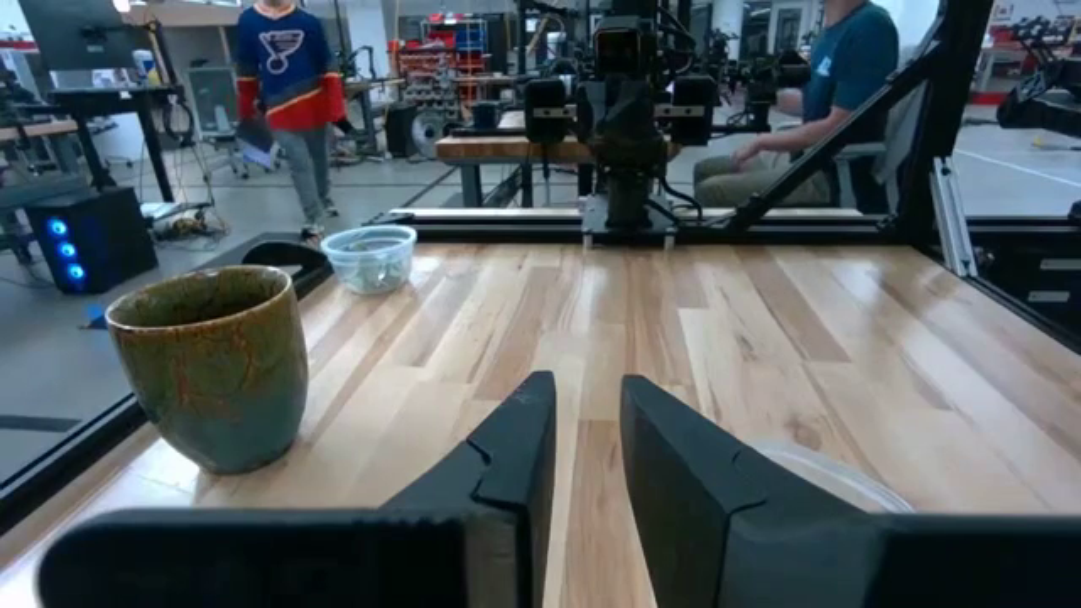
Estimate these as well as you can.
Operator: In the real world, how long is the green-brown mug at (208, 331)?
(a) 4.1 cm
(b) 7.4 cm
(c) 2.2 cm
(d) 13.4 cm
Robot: (d) 13.4 cm
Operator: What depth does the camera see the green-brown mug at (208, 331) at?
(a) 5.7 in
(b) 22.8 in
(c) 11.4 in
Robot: (c) 11.4 in
